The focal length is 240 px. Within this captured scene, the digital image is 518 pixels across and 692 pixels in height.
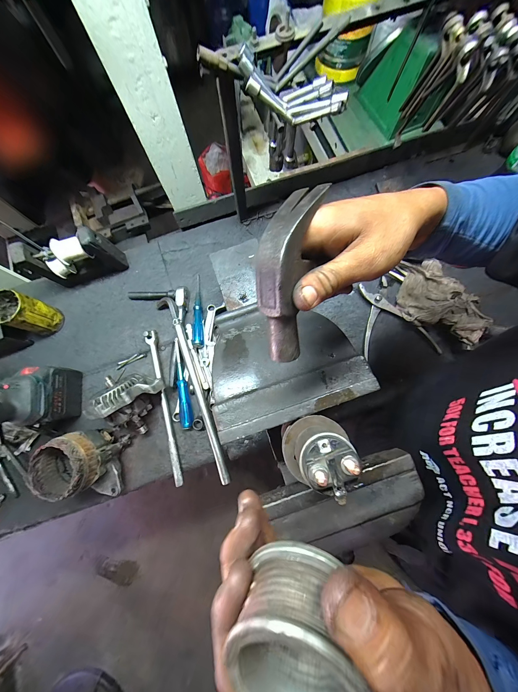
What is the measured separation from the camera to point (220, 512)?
1222 mm

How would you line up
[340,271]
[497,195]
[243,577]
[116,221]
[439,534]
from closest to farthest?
[243,577] < [340,271] < [497,195] < [439,534] < [116,221]

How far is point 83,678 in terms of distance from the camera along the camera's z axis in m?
1.11

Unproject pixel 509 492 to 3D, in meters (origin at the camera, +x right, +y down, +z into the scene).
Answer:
(0.217, 0.126, 0.207)

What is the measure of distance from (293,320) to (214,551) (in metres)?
1.40

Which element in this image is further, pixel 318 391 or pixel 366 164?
pixel 366 164

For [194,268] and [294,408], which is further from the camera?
[194,268]

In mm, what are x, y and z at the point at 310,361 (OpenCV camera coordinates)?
(64, 20, 299)

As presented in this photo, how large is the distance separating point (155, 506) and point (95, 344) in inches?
39.34

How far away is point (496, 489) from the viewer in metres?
0.22

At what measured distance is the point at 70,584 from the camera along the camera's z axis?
1243mm

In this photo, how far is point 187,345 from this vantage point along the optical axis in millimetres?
554

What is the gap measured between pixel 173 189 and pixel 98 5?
1.084ft

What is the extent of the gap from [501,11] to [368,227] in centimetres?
55.7

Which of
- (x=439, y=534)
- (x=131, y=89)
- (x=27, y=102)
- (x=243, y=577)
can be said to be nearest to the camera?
(x=243, y=577)

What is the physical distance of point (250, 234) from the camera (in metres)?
0.65

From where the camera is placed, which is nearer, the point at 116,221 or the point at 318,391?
the point at 318,391

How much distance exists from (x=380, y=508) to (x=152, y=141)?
2.675 feet

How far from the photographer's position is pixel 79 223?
0.80 metres

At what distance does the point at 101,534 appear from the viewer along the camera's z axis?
129.7cm

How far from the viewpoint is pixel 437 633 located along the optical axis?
0.11 meters

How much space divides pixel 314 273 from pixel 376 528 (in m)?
0.28

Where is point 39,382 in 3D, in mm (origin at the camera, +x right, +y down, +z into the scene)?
(-431, 71, 468)
